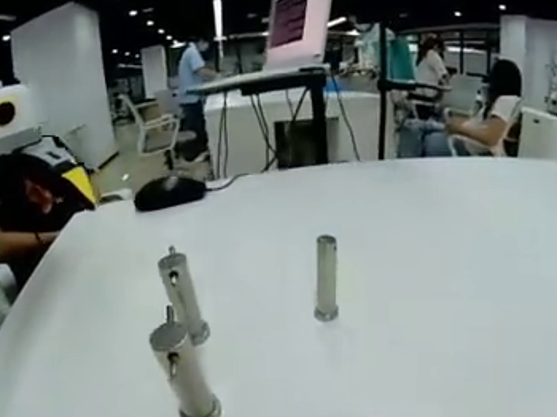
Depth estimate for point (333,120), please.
Looks like 2.00 meters.
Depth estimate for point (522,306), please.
Looks like 0.22 meters.
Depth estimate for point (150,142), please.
Looks like 2.67 meters.
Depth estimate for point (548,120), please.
Looks like 2.34 meters.
